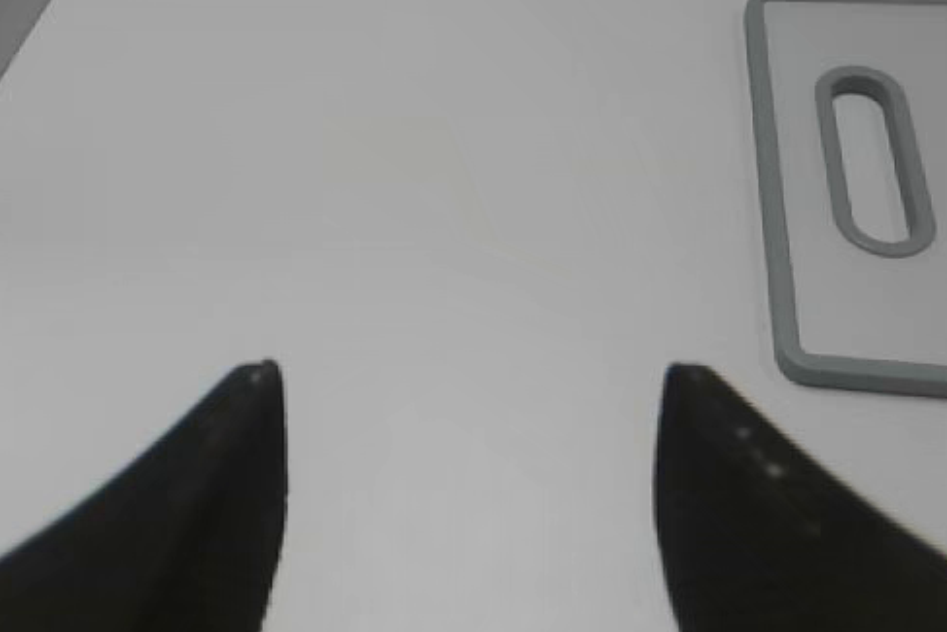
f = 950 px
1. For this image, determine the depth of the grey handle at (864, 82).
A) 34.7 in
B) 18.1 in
B
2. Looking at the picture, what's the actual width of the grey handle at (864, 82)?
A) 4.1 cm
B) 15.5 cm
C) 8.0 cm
A
